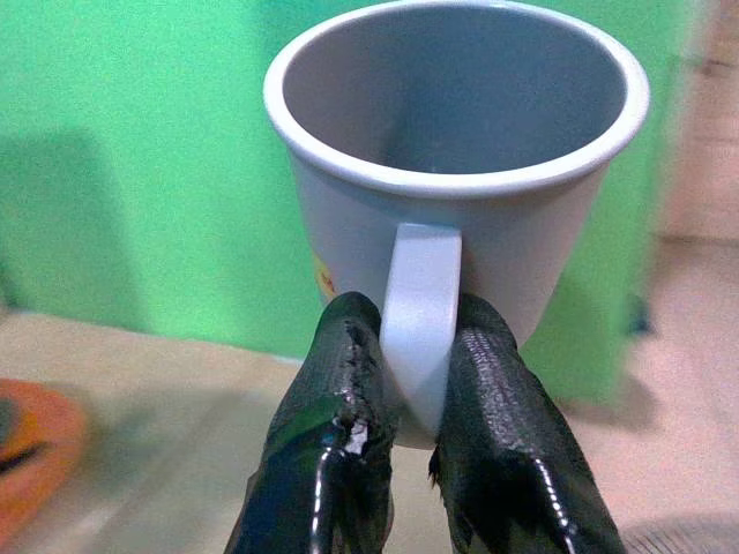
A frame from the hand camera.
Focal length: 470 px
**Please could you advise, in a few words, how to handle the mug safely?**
Keep it upright and avoid knocking it.

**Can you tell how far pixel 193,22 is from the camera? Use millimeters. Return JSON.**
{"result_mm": 301}

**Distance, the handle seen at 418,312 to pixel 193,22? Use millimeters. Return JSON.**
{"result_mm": 307}

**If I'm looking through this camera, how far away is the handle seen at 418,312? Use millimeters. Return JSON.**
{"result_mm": 75}

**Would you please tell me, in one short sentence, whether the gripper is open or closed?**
The gripper is closed on something held between its fingers.

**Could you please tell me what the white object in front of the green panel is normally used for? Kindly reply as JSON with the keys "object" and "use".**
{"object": "mug", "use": "holding drinks such as coffee or tea"}

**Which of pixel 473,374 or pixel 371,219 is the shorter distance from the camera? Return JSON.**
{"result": "pixel 473,374"}

